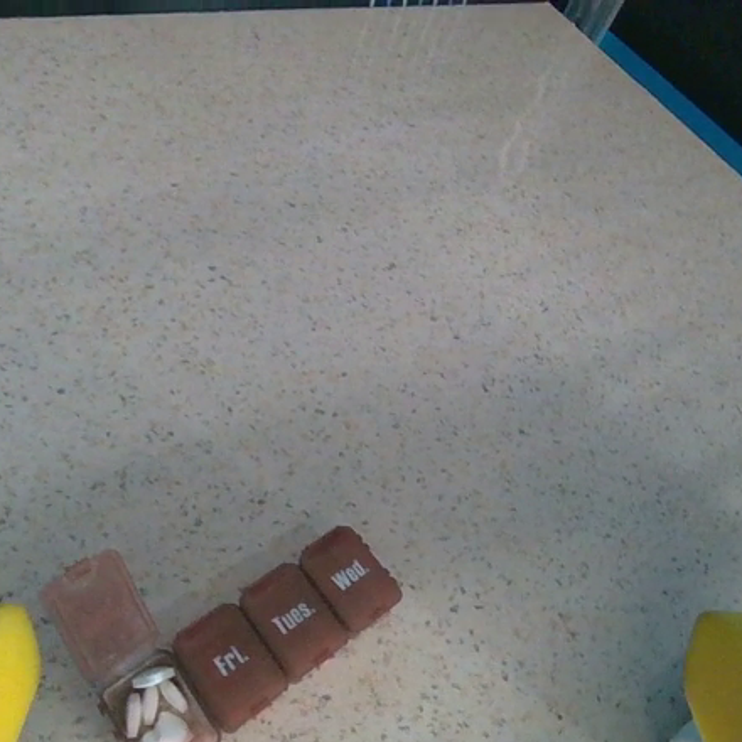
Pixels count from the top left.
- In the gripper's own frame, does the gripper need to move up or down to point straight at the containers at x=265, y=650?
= down
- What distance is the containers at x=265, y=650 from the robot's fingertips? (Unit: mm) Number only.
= 160
